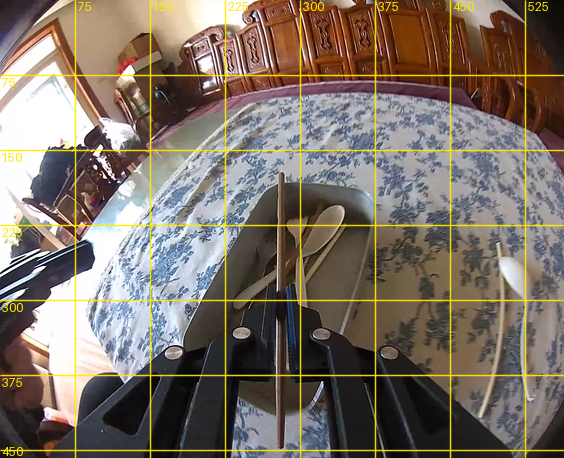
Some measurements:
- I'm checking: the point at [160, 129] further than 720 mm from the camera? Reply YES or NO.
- YES
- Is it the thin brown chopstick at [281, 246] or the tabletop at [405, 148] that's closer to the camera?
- the thin brown chopstick
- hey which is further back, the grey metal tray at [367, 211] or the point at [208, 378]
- the grey metal tray at [367, 211]
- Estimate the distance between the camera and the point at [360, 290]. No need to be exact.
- about 198 mm
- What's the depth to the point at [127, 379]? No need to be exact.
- about 197 mm
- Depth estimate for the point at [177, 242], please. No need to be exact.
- about 320 mm
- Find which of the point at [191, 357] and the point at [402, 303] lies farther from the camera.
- the point at [402, 303]
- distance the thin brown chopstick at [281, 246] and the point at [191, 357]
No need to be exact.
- about 104 mm
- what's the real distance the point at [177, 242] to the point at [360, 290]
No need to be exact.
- about 275 mm
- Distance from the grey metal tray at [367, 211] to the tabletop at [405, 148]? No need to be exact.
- about 196 mm
